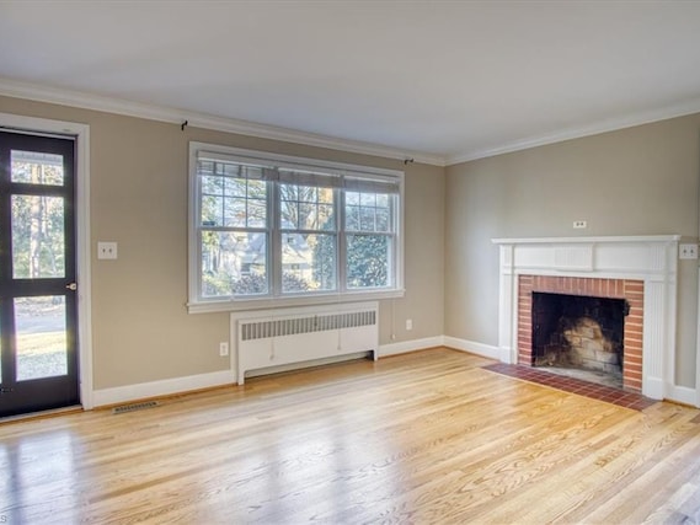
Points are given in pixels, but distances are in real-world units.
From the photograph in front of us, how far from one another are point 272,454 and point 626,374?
3184 mm

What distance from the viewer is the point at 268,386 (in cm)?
400

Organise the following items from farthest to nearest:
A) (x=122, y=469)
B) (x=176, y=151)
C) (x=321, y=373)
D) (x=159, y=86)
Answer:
(x=321, y=373)
(x=176, y=151)
(x=159, y=86)
(x=122, y=469)

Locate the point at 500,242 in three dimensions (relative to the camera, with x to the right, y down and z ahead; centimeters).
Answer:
(166, -22, 480)

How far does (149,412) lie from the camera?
3.33 m

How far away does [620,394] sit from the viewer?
12.2 feet

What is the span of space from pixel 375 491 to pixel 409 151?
3880 mm

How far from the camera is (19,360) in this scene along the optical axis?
3242 mm

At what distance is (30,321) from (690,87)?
5195 millimetres

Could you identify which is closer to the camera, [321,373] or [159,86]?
[159,86]

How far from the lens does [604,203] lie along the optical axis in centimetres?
406

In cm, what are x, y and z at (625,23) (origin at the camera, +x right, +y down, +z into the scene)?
(145, -126, 229)

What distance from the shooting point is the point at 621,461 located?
2558 mm

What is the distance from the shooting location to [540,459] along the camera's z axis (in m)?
2.58

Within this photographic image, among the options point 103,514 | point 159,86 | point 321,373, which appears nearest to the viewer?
point 103,514

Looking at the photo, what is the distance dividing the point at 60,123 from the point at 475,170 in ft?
13.8

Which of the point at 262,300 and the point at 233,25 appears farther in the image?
the point at 262,300

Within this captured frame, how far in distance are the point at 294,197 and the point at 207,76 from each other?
1.63 metres

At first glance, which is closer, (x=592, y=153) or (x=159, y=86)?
(x=159, y=86)

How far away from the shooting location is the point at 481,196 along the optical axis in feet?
16.9

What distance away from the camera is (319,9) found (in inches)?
84.2

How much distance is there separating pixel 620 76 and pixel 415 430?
9.19 feet

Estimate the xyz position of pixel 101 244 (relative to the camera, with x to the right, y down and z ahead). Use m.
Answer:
(-1.97, -0.15, 3.41)
